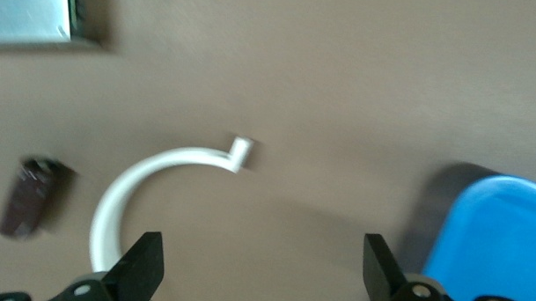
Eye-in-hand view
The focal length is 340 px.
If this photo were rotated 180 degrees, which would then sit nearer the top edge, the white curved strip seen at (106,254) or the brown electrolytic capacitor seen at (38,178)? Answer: the white curved strip
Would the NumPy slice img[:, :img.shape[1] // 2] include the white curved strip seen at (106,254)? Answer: yes
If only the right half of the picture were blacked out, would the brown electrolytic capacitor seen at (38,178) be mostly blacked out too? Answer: no
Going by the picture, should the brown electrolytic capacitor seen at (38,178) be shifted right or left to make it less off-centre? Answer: right
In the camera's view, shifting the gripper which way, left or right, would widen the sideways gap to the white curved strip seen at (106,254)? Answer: right
